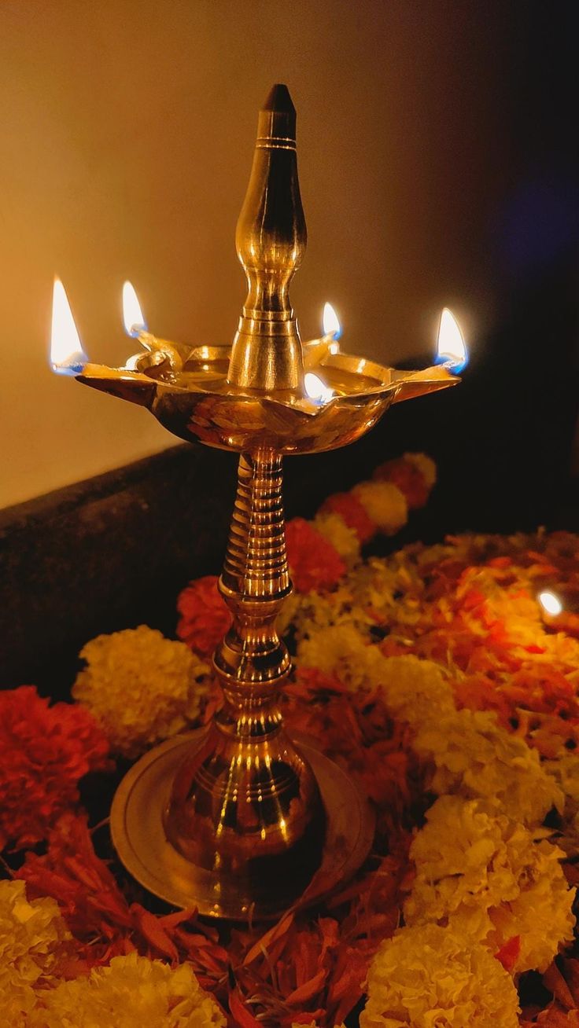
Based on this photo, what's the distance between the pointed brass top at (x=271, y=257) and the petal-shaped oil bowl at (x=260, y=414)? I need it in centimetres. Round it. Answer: Close to 7 cm.
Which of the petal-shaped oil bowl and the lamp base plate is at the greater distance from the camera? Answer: Farther: the lamp base plate
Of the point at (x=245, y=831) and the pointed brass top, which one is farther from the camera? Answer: the point at (x=245, y=831)
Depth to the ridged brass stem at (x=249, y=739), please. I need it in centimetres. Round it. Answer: Estimated at 50 cm.
